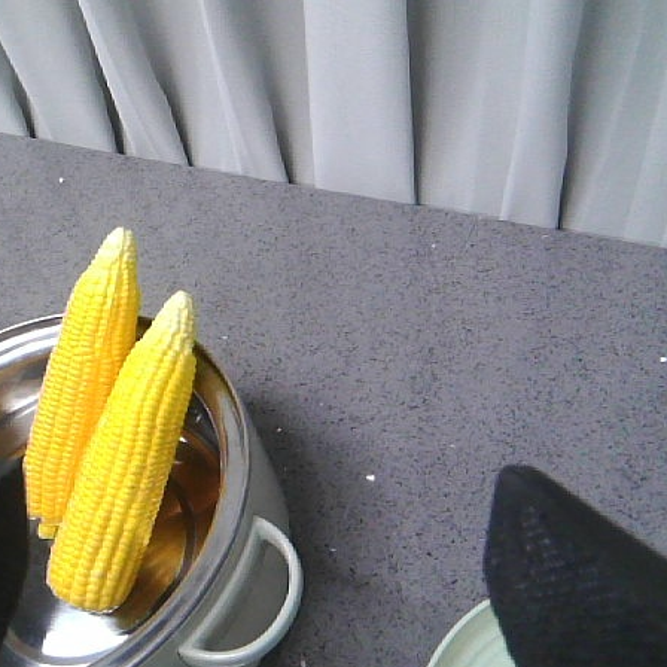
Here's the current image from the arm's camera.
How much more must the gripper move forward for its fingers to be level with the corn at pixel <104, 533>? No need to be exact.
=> 24 cm
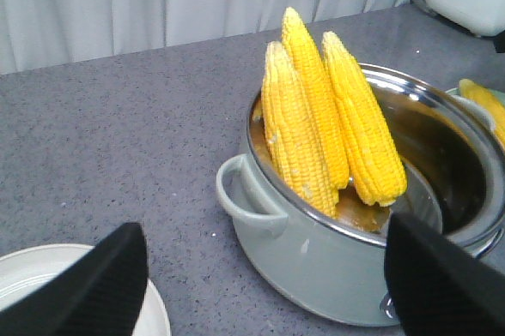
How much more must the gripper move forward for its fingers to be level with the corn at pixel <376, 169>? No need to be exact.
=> 27 cm
